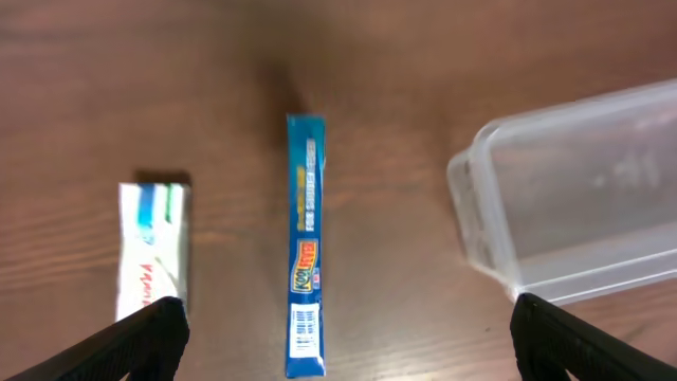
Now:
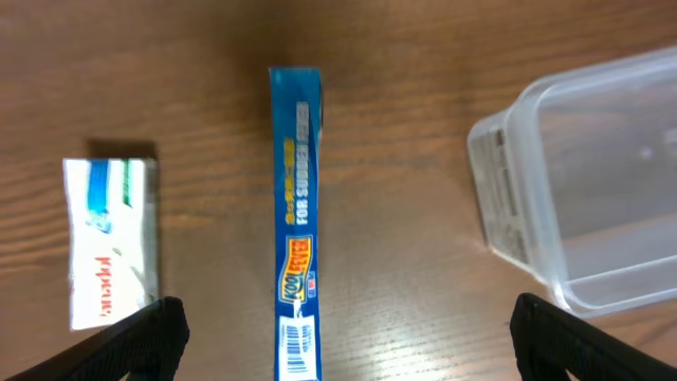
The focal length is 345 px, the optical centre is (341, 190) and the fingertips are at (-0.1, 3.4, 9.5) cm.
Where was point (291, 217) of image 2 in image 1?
[301, 225]
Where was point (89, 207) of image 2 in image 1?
[138, 223]
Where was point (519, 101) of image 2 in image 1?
[475, 139]
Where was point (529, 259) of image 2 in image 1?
[494, 265]
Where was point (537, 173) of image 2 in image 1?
[491, 195]
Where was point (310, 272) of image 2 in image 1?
[315, 268]
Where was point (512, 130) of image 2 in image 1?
[473, 162]
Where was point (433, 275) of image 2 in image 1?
[421, 285]
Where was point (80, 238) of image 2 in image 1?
[129, 248]
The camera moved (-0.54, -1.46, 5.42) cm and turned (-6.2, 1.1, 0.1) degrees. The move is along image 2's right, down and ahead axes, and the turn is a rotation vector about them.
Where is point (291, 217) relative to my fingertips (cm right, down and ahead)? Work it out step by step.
In image 1: (301, 225)
Lens distortion: small
With the camera's turn undone = (301, 225) rotated by (6.2, -1.1, -0.1) degrees = (295, 188)
Disparity in y = 188 − 217 = -29 px
Pixels from centre = 188 − 190 = -2 px
Depth = (focal length × move down − pixels from centre × move ahead) / disparity = (345 × (-1.46) − (-2) × 5.42) / (-29) = (-503.7 − (-10.84)) / (-29) = -492.86 / (-29) = 17.0 cm
Right of the camera = (x − centre x) × depth / focal length = (291 − 341) × 17.0 / 345 = -2.5 cm
Down from the camera = (y − centre y) × depth / focal length = (217 − 190) × 17.0 / 345 = 1.3 cm
Offset = (right, down, depth) − fingertips = (-2.5, 1.3, 17.0) − (-0.1, 3.4, 9.5) = (-2.4, -2.1, 7.5) cm
Would the fingertips close on that exact spot? no
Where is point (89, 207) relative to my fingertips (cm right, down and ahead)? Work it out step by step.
In image 1: (138, 223)
Lens distortion: small
With the camera's turn undone = (138, 223) rotated by (6.2, -1.1, -0.1) degrees = (130, 186)
Disparity in x = 130 − 89 = 41 px
Pixels from centre = 130 − 341 = -211 px
Depth = (focal length × move right − pixels from centre × move ahead) / disparity = (345 × (-0.54) − (-211) × 5.42) / 41 = (-186.3 − (-1143.62)) / 41 = 957.32 / 41 = 23.3 cm
Right of the camera ≈ -17.3 cm
Down from the camera ≈ 1.2 cm
Offset = (right, down, depth) − fingertips = (-17.3, 1.2, 23.3) − (-0.1, 3.4, 9.5) = (-17.2, -2.2, 13.8) cm
Would the fingertips close on that exact spot? no
